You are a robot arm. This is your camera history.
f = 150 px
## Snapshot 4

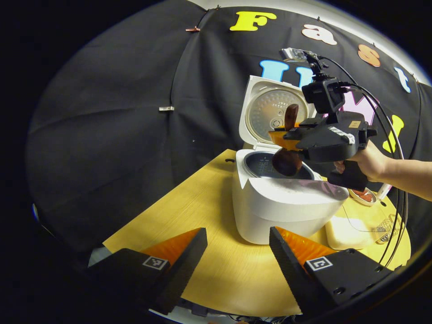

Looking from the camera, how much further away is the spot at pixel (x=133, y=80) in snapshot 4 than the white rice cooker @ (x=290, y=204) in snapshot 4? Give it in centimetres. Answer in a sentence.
From the camera, the spot at pixel (x=133, y=80) in snapshot 4 is more distant than the white rice cooker @ (x=290, y=204) in snapshot 4 by 30.7cm.
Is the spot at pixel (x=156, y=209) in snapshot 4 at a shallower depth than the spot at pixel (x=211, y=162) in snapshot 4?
Yes
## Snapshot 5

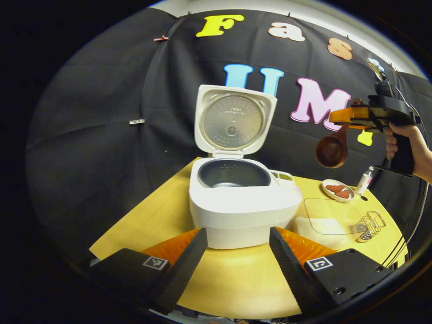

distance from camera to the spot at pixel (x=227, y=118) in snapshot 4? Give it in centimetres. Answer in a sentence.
The spot at pixel (x=227, y=118) in snapshot 4 appears at a camera distance of 75.2cm.
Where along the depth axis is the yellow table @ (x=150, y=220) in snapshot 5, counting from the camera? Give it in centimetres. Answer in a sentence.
In camera coordinates, the yellow table @ (x=150, y=220) in snapshot 5 has a depth of 36.2cm.
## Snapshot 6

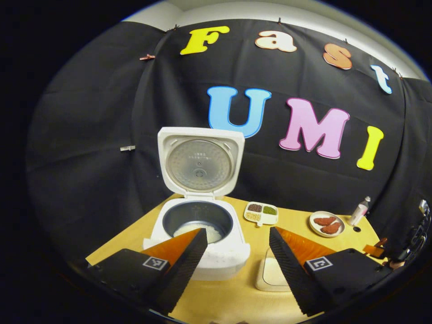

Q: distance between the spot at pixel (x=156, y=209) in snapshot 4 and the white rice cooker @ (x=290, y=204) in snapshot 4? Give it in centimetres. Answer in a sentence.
The distance separating the spot at pixel (x=156, y=209) in snapshot 4 and the white rice cooker @ (x=290, y=204) in snapshot 4 is roughly 33.4cm.
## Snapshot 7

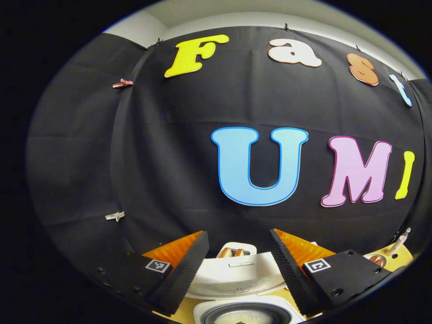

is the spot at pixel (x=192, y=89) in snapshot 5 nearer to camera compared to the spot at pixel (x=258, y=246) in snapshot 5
No
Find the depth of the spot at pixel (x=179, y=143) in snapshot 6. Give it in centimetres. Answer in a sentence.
The distance between the lens and the spot at pixel (x=179, y=143) in snapshot 6 is 37.9cm.
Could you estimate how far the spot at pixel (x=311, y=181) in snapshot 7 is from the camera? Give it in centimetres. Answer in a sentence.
The depth of the spot at pixel (x=311, y=181) in snapshot 7 is 39.6cm.
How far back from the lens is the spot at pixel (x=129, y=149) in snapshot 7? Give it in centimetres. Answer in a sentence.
Seen from the camera, the spot at pixel (x=129, y=149) in snapshot 7 lies at a depth of 55.2cm.
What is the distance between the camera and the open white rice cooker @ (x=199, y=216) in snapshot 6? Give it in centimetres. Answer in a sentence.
The open white rice cooker @ (x=199, y=216) in snapshot 6 is at a depth of 46.6cm.
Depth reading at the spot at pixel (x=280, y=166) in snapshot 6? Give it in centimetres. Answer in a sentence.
From the lens, the spot at pixel (x=280, y=166) in snapshot 6 is about 65.4cm away.
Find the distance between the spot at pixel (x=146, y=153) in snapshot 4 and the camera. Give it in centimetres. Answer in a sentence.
The spot at pixel (x=146, y=153) in snapshot 4 appears at a camera distance of 74.3cm.
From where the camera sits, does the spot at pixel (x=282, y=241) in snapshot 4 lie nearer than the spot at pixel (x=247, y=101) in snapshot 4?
Yes
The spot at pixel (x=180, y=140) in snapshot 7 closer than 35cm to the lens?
No
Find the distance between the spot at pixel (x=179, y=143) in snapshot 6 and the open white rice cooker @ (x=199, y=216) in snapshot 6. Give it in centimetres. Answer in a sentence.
The distance separating the spot at pixel (x=179, y=143) in snapshot 6 and the open white rice cooker @ (x=199, y=216) in snapshot 6 is roughly 28.4cm.
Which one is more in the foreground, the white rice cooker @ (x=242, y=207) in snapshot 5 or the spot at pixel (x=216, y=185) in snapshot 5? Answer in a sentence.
Between the white rice cooker @ (x=242, y=207) in snapshot 5 and the spot at pixel (x=216, y=185) in snapshot 5, the one that comes first in depth is the white rice cooker @ (x=242, y=207) in snapshot 5.
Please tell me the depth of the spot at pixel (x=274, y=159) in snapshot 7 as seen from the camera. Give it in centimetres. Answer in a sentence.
The spot at pixel (x=274, y=159) in snapshot 7 is at a depth of 43.4cm.
